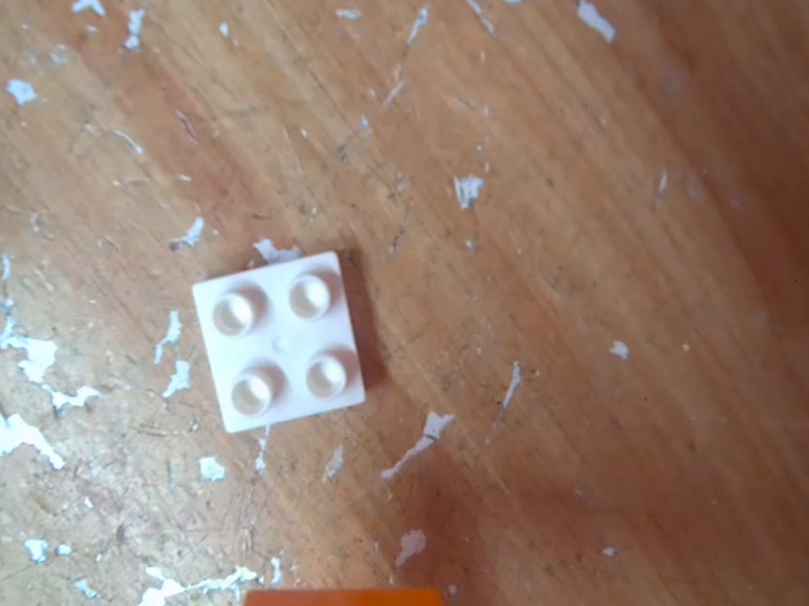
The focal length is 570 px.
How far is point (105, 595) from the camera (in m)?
0.14
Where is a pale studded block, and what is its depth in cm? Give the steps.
Pixel: (279, 338)
Endpoints: (208, 359), (351, 326)
Size in the image = sqrt((351 - 208)^2 + (359 - 326)^2) = 147 px
True size ≈ 3.2 cm
Distance = focal length * true size / size in the image = 570 * 3.2 / 147 = 12.4 cm
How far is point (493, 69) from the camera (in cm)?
12.8
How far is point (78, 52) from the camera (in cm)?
12.5
